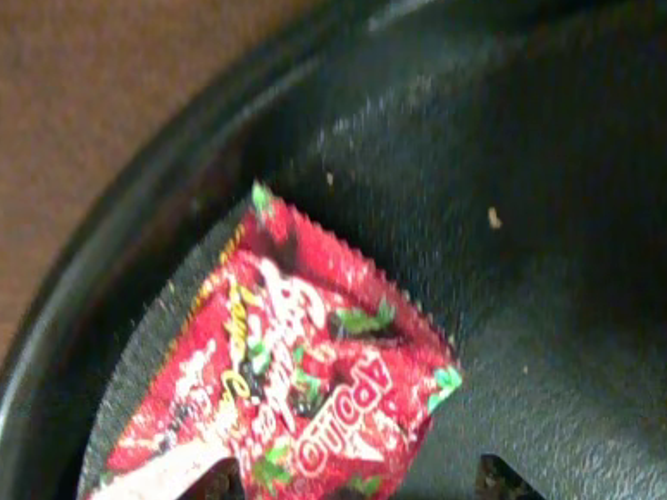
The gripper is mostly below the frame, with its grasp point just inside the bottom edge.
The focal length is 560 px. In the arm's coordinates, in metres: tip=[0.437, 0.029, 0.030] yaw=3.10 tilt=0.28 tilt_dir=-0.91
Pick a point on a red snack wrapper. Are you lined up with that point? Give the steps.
Red snack wrapper: at (305, 378)
Where the gripper would land: (374, 439)
Gap right in the picture ≈ -0.014 m
Gap up in the picture ≈ 0.011 m
Picture right, in the arm's axes = (cos(yaw), sin(yaw)) = (cos(3.10), sin(3.10)) = (-0.999, 0.042)
Picture up, in the arm's axes = (-sin(yaw), cos(yaw)) = (-0.042, -0.999)
Move = gap right × picture right + gap up × picture up = -0.014 × (-0.999, 0.042) + 0.011 × (-0.042, -0.999) = (0.014, -0.012) m
Goal = tip + move = (0.437, 0.029) + (0.014, -0.012) = (0.451, 0.017) m
Distance to move = √(0.014² + (-0.012)²) = 0.018 m
Lined up (within 0.02 m)? 0.018 < 0.02, so yes
